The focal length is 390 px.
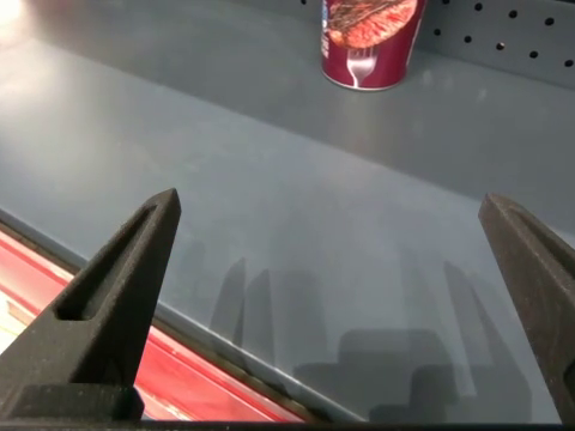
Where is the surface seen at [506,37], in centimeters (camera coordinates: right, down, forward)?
(17.3, -14.1, 30.2)

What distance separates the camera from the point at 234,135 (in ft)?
0.86

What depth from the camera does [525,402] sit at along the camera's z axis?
0.521ft

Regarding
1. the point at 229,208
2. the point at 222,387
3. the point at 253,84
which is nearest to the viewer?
the point at 222,387

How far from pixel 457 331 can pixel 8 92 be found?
339mm

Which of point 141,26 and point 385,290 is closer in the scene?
point 385,290

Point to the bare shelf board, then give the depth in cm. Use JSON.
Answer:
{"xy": [283, 178], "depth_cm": 24.0}

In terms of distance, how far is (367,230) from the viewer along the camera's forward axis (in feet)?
0.71

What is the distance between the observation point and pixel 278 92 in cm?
29.5

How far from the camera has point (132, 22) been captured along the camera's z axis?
0.36 metres

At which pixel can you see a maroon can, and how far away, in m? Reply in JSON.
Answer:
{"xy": [367, 41], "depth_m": 0.264}

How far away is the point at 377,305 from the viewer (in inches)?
7.41

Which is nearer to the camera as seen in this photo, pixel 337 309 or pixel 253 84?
pixel 337 309

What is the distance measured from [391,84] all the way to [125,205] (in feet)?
0.69

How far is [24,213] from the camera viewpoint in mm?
221

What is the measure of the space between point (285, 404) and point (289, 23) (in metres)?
0.33

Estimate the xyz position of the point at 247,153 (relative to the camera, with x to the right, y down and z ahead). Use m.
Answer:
(-0.026, -0.039, 0.252)

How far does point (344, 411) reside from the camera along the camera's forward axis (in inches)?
6.21

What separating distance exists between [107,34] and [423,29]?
27.3 centimetres
